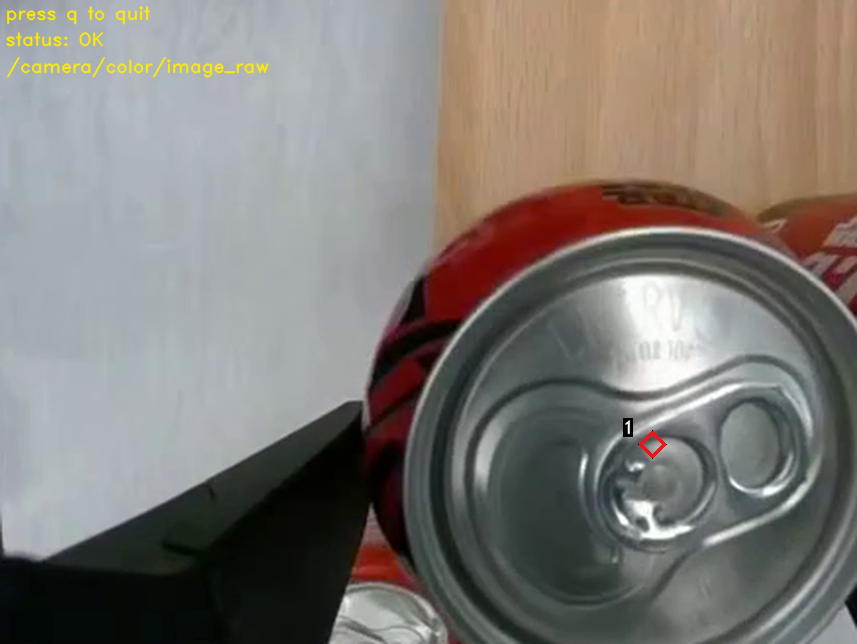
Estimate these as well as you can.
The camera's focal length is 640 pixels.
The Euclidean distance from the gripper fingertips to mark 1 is 4 cm.
